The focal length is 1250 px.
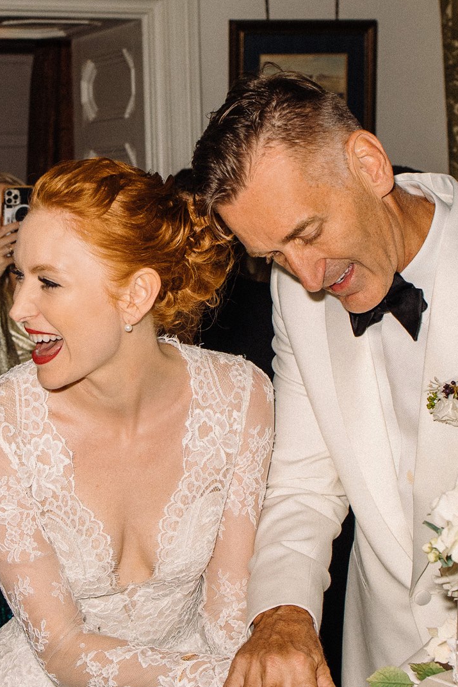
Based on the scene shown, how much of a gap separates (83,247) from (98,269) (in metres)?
0.04

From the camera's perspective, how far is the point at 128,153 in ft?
17.5

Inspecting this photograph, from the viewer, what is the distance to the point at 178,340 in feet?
7.72

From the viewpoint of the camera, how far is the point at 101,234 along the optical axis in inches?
78.6

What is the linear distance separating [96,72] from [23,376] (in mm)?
3654

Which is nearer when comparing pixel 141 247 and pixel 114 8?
pixel 141 247

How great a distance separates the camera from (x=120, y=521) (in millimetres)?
2182

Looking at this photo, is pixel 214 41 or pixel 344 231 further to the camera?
pixel 214 41

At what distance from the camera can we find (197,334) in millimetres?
2822

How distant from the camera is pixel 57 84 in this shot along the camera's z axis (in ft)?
28.8

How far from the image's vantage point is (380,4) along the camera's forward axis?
5.42 metres

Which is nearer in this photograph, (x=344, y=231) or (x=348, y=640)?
(x=344, y=231)

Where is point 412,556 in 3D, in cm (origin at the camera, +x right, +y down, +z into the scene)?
(31, 35, 207)

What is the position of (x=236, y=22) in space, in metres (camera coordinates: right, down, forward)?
(0.03, -1.27, 5.02)

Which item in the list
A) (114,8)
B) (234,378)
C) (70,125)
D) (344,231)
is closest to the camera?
(344,231)

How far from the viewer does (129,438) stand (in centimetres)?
220

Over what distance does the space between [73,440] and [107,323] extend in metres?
0.23

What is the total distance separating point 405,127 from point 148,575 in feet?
12.1

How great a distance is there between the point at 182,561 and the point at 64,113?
6.89 meters

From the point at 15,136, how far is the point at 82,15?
13.9ft

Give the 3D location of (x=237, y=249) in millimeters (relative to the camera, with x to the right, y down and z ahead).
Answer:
(20, -202, 2714)

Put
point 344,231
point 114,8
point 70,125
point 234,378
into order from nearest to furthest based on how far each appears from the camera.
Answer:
point 344,231, point 234,378, point 114,8, point 70,125

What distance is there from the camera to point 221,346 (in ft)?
11.0
